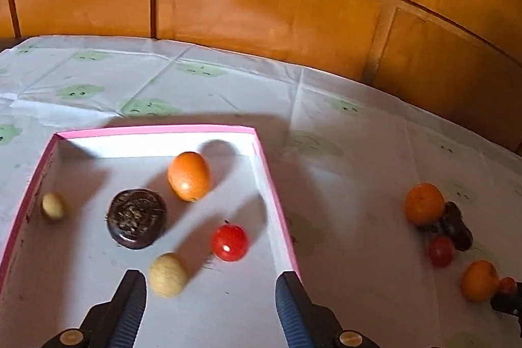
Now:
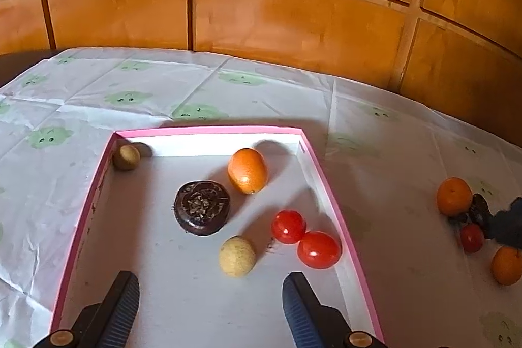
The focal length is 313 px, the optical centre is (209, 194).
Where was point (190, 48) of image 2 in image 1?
[153, 35]
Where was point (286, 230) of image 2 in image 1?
[225, 246]
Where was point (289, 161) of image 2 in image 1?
[239, 163]
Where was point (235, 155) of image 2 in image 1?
[175, 160]
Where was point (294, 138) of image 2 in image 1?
[245, 138]
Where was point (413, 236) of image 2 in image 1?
[374, 249]
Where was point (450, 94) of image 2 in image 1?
[428, 88]
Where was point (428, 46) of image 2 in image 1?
[406, 37]
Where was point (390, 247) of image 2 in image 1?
[346, 262]
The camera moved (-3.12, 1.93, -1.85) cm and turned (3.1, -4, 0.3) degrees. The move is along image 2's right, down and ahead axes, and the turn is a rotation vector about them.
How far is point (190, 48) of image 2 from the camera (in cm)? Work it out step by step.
Same point in image 1: (153, 35)
Lens distortion: too large to triangulate
Depth by eye ≈ 55.2 cm
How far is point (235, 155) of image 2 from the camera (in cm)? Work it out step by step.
Same point in image 1: (175, 160)
Lens distortion: small
Without the rotation = (175, 160) rotated by (-3.1, 4, -0.3) degrees = (197, 177)
Shift in x = 197 − 235 = -38 px
Pixels from centre = 197 − 209 = -12 px
Depth = (focal length × move right − pixels from centre × move ahead) ÷ shift = (313 × (-3.12) − (-12) × (-1.85)) ÷ (-38) = (-976.56 − 22.2) ÷ (-38) = -998.76 ÷ (-38) = 26.3 cm
